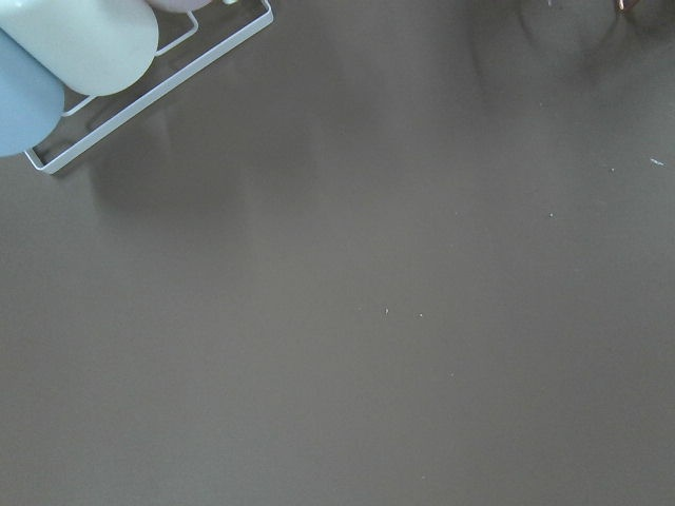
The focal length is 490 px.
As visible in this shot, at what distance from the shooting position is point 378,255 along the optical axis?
0.388 metres

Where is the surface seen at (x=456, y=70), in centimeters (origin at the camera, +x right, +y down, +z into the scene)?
(9.6, -15.1, 39.7)

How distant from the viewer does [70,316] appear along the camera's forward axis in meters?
0.391

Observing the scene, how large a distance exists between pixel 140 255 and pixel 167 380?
0.101 metres

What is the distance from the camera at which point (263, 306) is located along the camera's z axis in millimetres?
388

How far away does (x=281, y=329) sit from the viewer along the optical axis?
38.6 centimetres

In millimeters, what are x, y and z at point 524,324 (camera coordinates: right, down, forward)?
(145, 53, 382)

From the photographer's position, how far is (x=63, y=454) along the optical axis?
383 millimetres

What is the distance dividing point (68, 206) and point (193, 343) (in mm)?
152

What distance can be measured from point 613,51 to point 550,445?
318 mm

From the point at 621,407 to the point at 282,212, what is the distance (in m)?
0.304

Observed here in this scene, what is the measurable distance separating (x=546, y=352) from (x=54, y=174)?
418 mm

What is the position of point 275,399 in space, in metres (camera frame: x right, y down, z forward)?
(-0.049, 0.112, 0.383)

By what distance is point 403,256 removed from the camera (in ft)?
1.273

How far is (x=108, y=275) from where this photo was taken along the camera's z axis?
1.286 feet

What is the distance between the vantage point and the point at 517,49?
0.398 meters

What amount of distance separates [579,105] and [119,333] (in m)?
0.410

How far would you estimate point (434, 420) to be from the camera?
1.244ft
